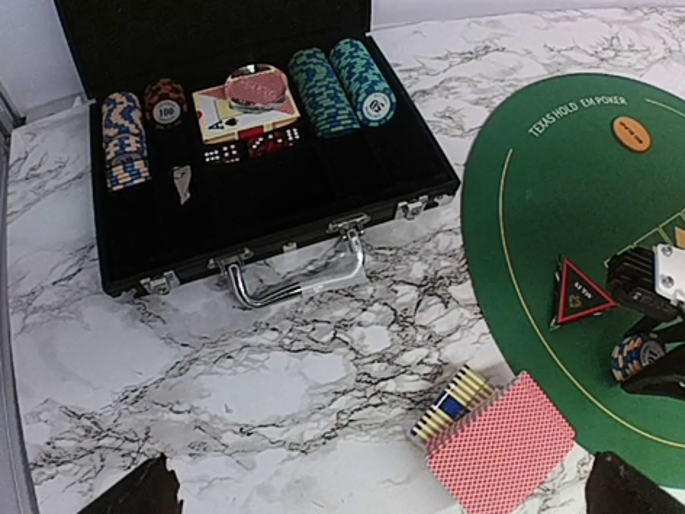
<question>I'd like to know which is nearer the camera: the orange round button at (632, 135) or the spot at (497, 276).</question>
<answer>spot at (497, 276)</answer>
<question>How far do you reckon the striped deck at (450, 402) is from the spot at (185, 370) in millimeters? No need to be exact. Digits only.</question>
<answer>194</answer>
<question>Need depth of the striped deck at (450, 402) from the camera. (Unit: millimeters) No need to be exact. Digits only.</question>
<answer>325</answer>
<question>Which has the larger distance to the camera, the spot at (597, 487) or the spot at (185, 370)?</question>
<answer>spot at (185, 370)</answer>
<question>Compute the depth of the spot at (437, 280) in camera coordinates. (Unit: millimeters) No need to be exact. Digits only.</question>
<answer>389</answer>
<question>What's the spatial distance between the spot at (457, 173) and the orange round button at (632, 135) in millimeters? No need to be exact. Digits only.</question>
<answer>232</answer>
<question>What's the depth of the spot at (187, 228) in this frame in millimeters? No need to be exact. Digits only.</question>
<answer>393</answer>
